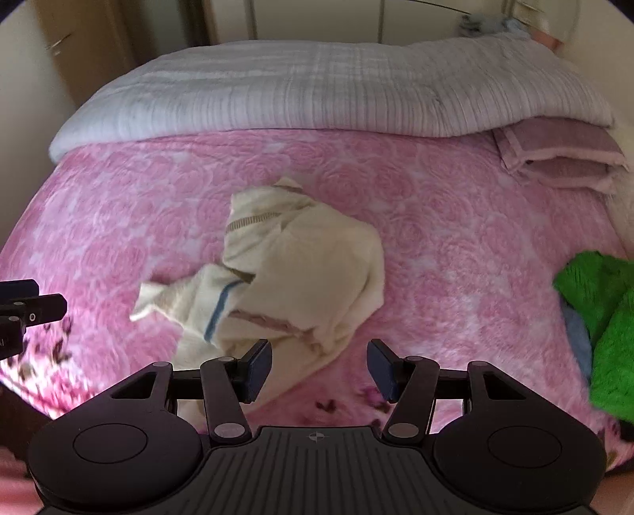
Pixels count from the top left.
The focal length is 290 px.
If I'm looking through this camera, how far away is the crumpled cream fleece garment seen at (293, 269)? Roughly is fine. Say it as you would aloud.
Seventeen inches.
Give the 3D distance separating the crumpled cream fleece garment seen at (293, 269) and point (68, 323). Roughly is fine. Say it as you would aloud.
Twenty inches.
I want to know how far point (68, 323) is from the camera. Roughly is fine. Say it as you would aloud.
Eighteen inches.
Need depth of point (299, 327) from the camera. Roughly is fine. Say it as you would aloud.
Fifteen inches.
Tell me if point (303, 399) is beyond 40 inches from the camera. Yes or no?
No.
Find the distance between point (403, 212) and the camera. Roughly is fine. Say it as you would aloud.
Twenty-three inches.
